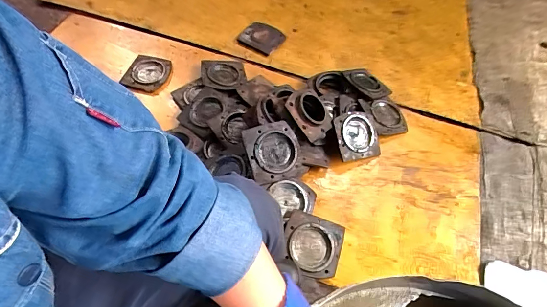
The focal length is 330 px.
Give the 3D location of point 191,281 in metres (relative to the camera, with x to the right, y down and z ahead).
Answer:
(-0.079, 0.122, 0.313)

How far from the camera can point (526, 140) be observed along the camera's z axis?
1288 millimetres

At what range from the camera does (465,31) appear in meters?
2.047

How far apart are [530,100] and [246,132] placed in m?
1.301

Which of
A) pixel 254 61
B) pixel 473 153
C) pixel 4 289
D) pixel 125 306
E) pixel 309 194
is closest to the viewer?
pixel 4 289

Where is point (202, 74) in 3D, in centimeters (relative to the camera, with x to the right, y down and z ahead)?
(-31.1, -34.7, 144.4)

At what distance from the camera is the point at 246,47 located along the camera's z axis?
185.1cm

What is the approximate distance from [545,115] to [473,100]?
27.8 cm

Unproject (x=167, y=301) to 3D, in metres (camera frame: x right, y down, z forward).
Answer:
(-0.123, 0.172, 0.382)

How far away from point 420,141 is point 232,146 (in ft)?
2.370

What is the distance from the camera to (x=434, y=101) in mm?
1437

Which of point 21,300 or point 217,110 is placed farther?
point 217,110

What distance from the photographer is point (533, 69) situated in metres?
1.630

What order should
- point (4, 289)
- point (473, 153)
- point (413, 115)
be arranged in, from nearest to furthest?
1. point (4, 289)
2. point (473, 153)
3. point (413, 115)

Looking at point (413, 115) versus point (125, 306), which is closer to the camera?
point (125, 306)

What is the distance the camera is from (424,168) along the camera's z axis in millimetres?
1166

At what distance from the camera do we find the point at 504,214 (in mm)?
1071

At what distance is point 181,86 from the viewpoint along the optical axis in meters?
1.451

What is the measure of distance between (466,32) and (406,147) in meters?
1.279

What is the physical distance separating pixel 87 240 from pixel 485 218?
3.719ft

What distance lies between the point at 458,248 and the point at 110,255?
0.982m

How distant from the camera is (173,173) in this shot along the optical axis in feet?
0.915

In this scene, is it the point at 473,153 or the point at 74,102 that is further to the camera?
the point at 473,153
